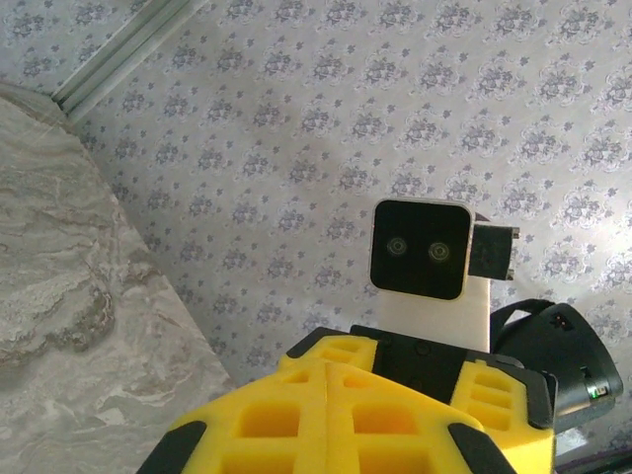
The range from the camera to the point at <592, 272> is five hundred sixty-four millimetres.
From the lens, the point at <16, 400> is about three hundred seventy-one millimetres away.
The camera sees the point at <534, 165> at a depth of five hundred sixty-six millimetres.
The point at <16, 400> and the point at <389, 402> are four hundred forty-six millimetres apart.
